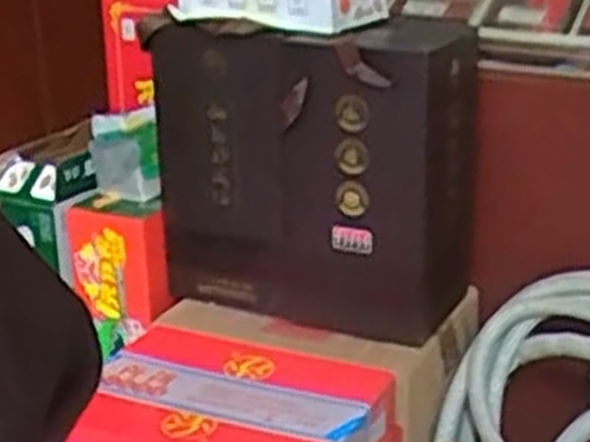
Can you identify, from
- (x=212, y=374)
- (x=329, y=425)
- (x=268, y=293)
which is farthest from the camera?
(x=268, y=293)

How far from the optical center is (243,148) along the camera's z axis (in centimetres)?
125.2

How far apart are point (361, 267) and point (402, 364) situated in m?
0.123

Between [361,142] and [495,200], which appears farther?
[495,200]

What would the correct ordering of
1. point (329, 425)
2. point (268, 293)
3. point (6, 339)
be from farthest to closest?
point (268, 293) → point (329, 425) → point (6, 339)

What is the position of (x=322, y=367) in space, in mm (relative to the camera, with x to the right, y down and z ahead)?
(31, 164, 1181)

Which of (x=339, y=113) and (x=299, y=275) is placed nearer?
(x=339, y=113)

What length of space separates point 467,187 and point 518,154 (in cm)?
15.4

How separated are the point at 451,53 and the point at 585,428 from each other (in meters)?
0.469

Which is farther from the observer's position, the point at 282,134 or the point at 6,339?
the point at 282,134

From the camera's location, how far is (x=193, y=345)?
1.224 metres

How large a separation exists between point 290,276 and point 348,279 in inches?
3.14

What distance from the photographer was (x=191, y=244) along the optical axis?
1.320 metres

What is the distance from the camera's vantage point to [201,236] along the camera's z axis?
51.71 inches

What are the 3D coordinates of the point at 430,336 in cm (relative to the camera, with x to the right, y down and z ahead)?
(16.1, 13.8, 124.9)

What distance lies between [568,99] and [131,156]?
1.763 ft

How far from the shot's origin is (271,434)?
1057mm

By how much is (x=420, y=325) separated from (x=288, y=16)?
1.254 ft

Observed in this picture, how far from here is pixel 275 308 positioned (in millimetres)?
1294

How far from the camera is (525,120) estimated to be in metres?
1.291

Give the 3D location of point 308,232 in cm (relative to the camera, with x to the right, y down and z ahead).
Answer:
(1.6, 1.3, 124.4)

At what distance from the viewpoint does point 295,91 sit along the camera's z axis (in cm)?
116.4

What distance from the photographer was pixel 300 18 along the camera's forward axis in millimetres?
1155
